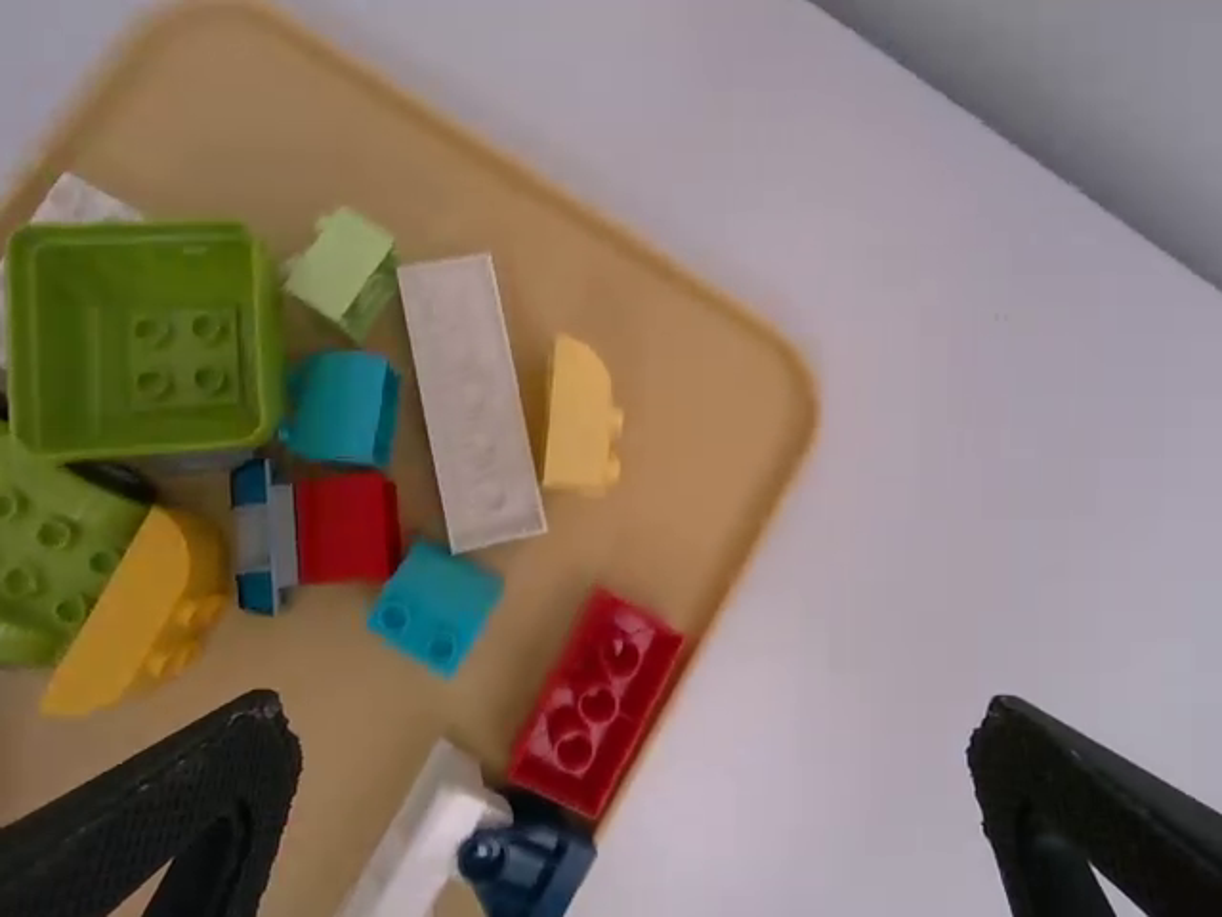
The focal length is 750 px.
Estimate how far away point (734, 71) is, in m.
0.29
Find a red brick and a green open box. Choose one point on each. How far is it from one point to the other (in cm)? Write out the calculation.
Red brick: at (602, 705), depth: about 23.7 cm
Green open box: at (184, 383), depth: about 22.6 cm
Difference across the image: about 16.3 cm
Depth difference = 23.7 - 22.6 = 1.1 cm
Distance = sqrt(difference across the image^2 + depth difference^2) = sqrt(16.3^2 + 1.1^2) = 16.3 cm
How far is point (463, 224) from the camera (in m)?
0.27
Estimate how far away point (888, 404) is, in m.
0.29
